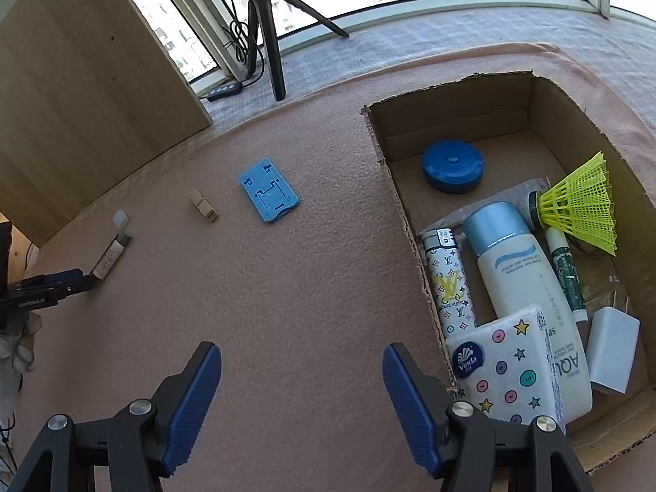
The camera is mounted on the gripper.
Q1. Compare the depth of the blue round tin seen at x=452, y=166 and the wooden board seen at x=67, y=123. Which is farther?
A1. wooden board

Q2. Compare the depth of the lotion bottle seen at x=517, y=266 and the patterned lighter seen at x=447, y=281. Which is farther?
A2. patterned lighter

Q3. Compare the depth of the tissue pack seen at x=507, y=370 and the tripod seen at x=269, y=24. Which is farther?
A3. tripod

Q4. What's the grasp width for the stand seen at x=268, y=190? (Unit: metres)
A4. 0.037

